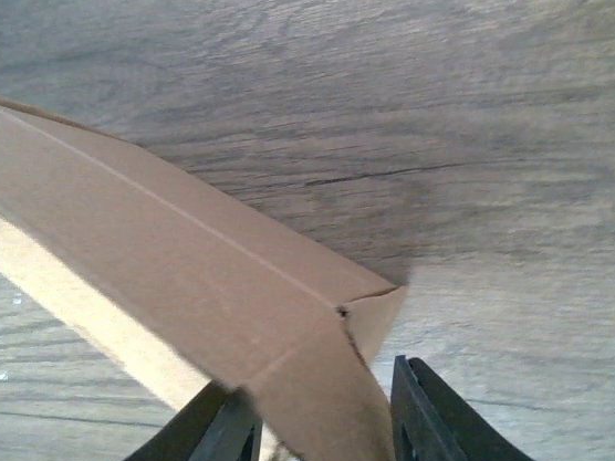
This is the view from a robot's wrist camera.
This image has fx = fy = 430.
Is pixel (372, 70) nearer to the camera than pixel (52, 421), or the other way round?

pixel (372, 70)

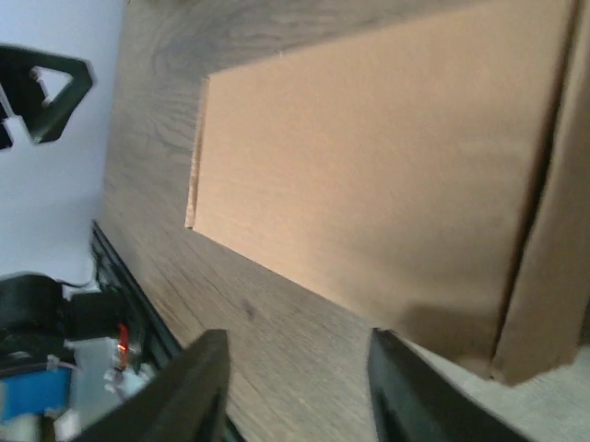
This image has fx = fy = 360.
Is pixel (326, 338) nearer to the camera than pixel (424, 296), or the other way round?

pixel (424, 296)

